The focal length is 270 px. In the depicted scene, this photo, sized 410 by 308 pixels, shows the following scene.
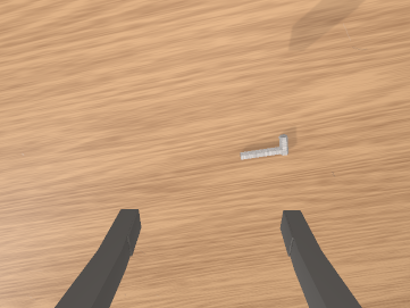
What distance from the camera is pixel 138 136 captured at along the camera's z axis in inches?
7.59

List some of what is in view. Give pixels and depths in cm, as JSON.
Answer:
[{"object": "hex key", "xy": [269, 151], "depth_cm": 18.9}]

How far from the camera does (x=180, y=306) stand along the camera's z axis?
282 millimetres

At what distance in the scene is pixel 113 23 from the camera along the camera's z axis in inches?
6.24

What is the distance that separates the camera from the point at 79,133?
0.636 ft

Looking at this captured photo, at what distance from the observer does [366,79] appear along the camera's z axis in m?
0.17

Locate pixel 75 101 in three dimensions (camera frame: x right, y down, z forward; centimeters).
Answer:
(-8.6, -3.5, 18.3)

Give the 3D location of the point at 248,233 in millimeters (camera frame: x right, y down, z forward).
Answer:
(38, 68, 232)

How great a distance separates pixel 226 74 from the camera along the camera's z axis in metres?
0.17

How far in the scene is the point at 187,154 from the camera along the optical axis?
0.20m

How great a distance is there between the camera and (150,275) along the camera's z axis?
26.1 centimetres
